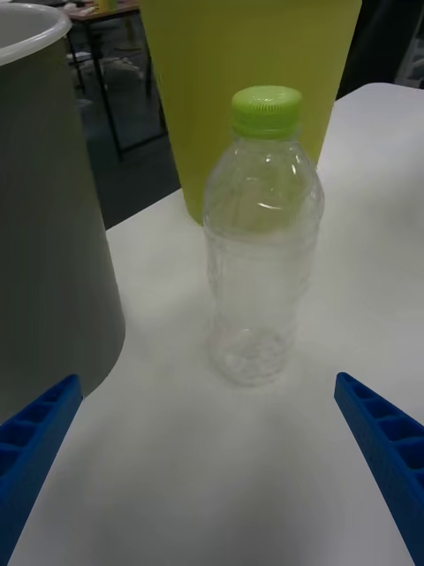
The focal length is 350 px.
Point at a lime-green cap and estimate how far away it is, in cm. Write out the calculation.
Pixel: (262, 112)
Edges: (232, 112), (299, 112)
Apparent size = 299 - 232 = 67 px
Real size ≈ 2.8 cm
Distance = focal length × real size / apparent size = 350 × 2.8 / 67 = 14.6 cm
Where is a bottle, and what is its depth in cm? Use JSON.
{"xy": [262, 213], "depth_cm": 16.1}
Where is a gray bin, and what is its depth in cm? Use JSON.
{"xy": [59, 297], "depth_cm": 19.9}
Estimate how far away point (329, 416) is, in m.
0.252
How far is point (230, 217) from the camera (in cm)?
16.6
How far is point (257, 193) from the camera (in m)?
0.158
